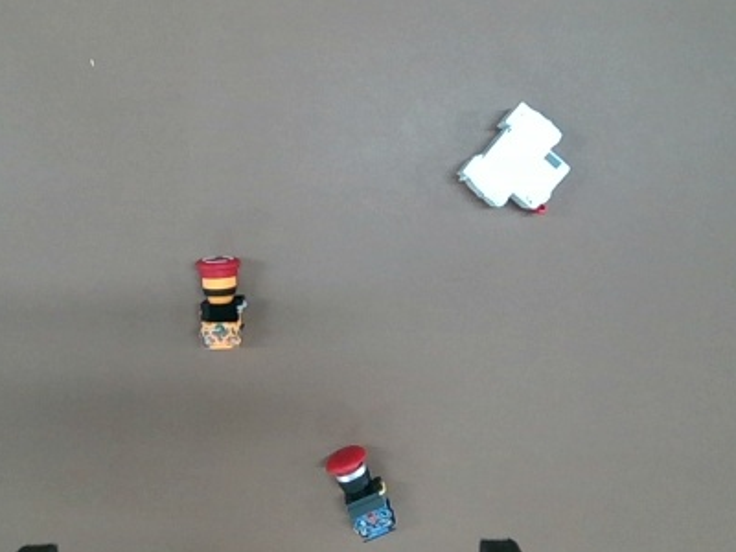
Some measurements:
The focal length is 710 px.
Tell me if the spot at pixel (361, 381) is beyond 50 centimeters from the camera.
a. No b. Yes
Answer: b
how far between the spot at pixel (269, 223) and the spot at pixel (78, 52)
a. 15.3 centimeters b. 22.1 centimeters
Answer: b
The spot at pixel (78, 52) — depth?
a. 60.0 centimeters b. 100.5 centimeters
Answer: a
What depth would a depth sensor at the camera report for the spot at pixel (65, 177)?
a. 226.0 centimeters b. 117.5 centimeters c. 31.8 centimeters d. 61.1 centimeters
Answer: d
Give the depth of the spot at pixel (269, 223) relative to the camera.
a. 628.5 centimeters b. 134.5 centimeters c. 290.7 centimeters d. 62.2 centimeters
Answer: d
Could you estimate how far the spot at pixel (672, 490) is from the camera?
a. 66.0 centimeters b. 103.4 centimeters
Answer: a
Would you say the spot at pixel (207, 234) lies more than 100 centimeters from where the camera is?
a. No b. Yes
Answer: a
